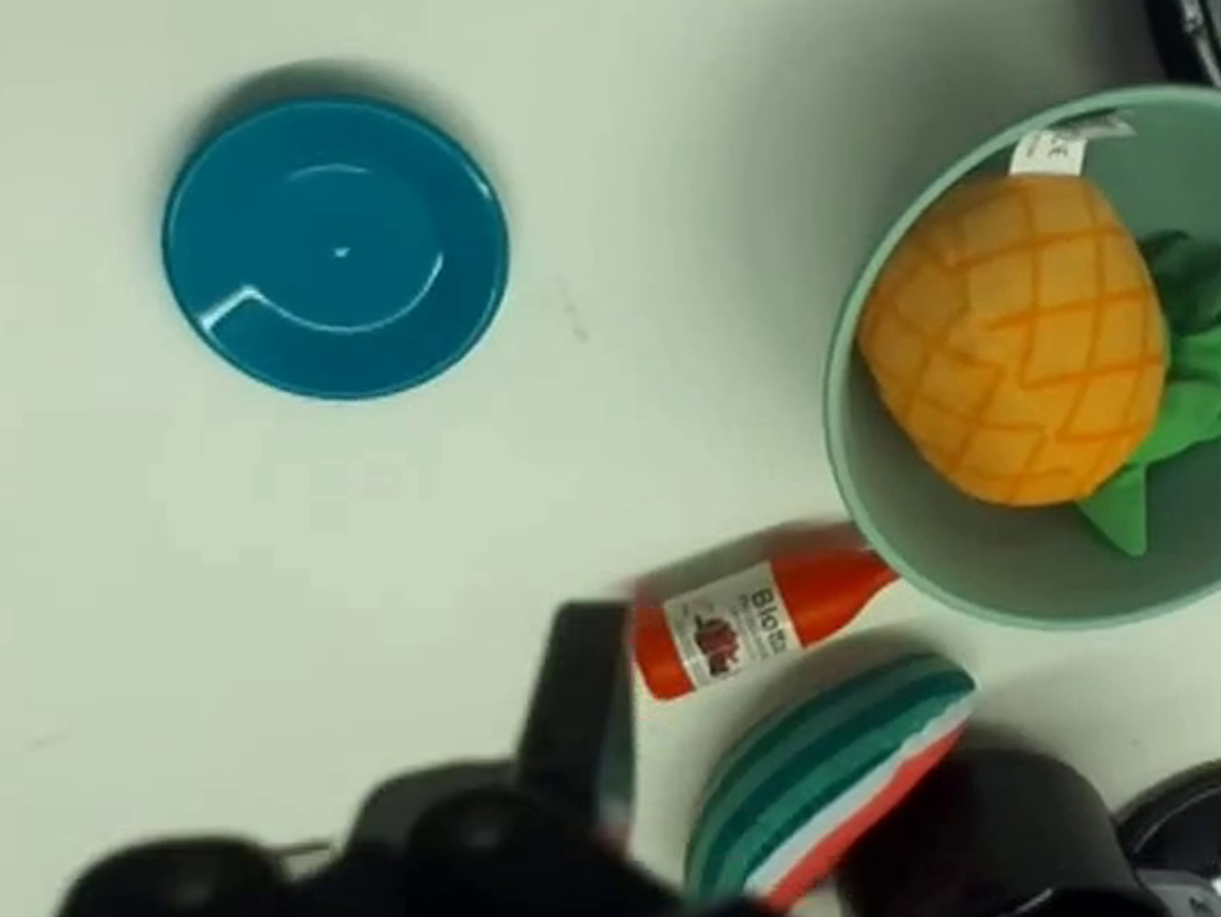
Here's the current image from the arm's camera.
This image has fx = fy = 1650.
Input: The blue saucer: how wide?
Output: ~9.8cm
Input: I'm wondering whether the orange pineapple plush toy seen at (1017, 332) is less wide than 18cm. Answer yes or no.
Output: yes
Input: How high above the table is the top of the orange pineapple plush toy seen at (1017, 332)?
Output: ~9.7cm
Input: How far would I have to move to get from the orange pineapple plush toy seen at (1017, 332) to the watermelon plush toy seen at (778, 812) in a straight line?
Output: ~20.7cm
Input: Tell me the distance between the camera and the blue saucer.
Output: ~49.2cm
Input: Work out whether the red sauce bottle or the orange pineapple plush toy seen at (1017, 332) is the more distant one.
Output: the red sauce bottle
